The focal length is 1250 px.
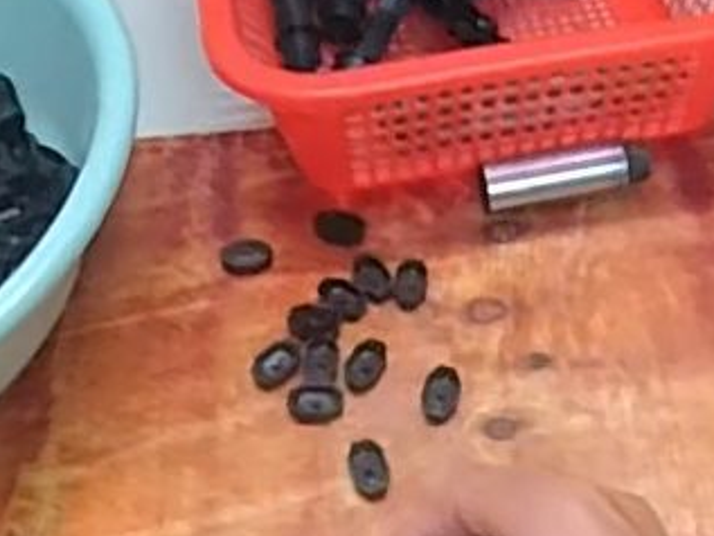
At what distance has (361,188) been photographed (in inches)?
21.66

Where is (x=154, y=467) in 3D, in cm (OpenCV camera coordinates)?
(-7.7, 7.6, 48.9)

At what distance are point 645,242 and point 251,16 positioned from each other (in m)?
0.208

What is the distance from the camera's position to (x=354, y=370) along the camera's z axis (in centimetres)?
50.3

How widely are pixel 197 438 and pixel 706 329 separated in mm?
209

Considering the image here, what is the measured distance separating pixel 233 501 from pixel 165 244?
12.9 cm

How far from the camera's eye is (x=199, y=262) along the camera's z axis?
54.5cm

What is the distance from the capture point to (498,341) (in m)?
0.512

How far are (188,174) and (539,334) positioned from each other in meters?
0.180

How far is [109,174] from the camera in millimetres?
452

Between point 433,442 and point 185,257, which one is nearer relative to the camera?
point 433,442

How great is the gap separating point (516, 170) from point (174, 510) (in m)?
0.198

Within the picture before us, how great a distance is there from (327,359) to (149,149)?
151 millimetres

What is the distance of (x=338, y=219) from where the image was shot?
0.549 metres

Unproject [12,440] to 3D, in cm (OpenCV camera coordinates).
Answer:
(-13.3, 6.6, 49.7)

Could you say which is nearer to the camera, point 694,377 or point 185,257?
point 694,377

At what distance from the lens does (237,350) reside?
518 mm

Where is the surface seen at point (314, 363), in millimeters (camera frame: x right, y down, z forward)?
(-17, 38, 507)

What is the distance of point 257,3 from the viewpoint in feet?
1.947

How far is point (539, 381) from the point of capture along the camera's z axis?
499 millimetres
